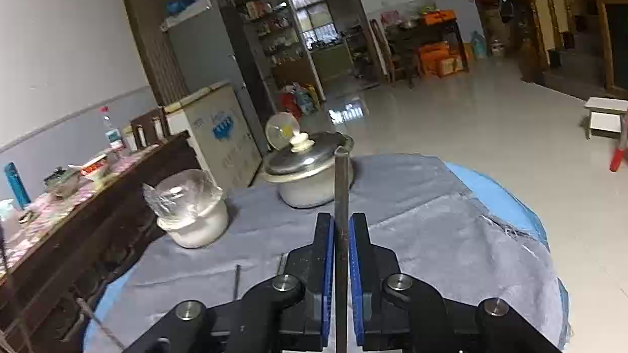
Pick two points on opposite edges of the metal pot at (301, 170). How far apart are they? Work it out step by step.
Actual size ≈ 17.4 cm
Edges: (289, 205), (315, 133)
Apparent size = √((315 − 289)² + (205 − 133)²) = 77 px
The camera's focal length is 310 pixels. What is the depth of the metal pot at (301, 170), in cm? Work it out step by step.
Depth = focal length × actual size ÷ apparent size = 310 × 17.4 ÷ 77 = 70.1 cm
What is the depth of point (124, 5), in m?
2.17
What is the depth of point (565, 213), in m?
1.07
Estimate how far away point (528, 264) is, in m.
0.33
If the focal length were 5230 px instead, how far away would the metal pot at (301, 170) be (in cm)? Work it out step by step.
Depth = focal length × actual size ÷ apparent size = 5230 × 17.4 ÷ 77 = 1181.8 cm
